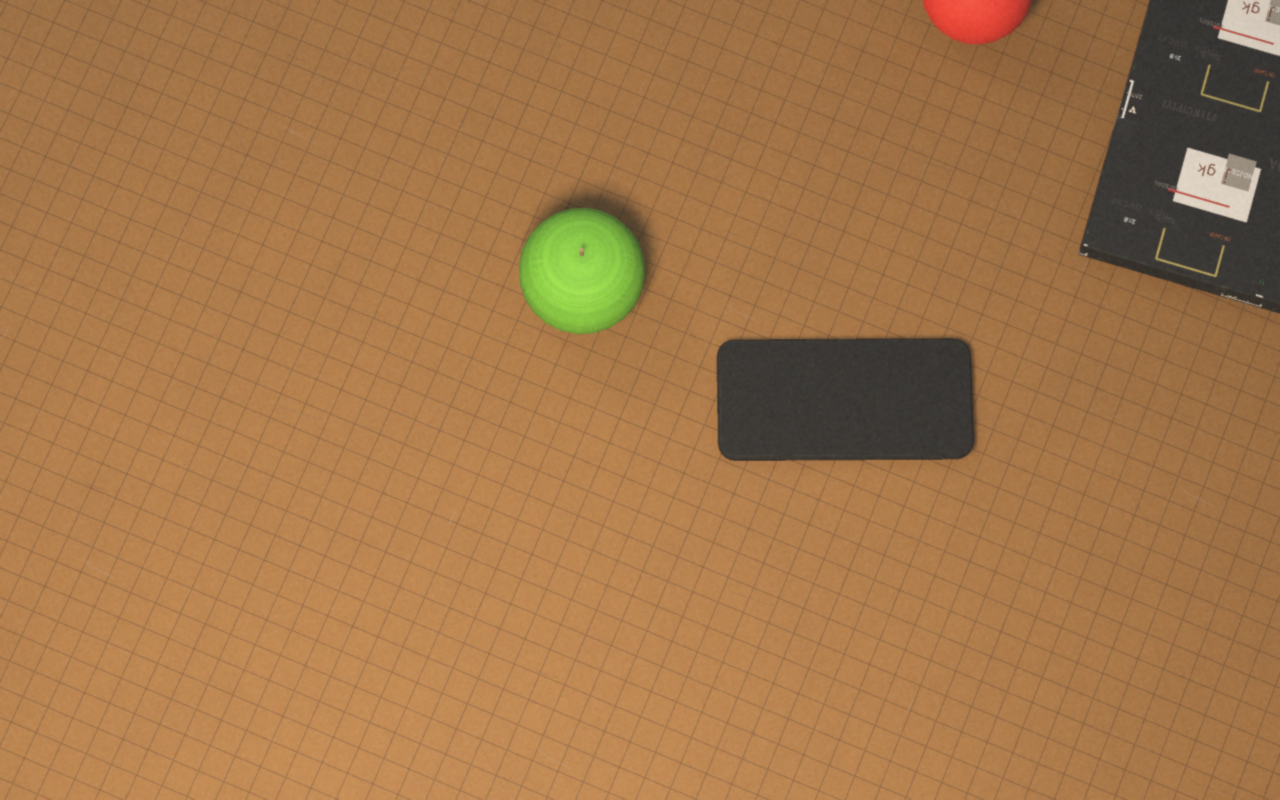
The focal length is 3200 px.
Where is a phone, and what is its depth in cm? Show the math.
Pixel: (844, 399)
Opposite edges: (717, 400), (971, 398)
Apparent size = √((971 - 717)² + (400 - 398)²) = 254 px
Physical size ≈ 15.8 cm
Distance = focal length × physical size / apparent size = 3200 × 15.8 / 254 = 199.1 cm
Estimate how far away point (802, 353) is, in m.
1.999
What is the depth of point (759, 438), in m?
1.986
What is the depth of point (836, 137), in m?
2.042
